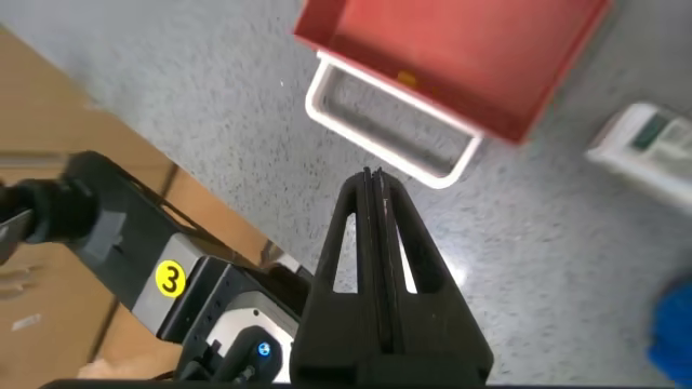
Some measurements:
### Which is closest to the camera between the spot at [497, 25] and the spot at [329, 83]?
the spot at [497, 25]

### Find a handle and give the pixel.
[390, 123]

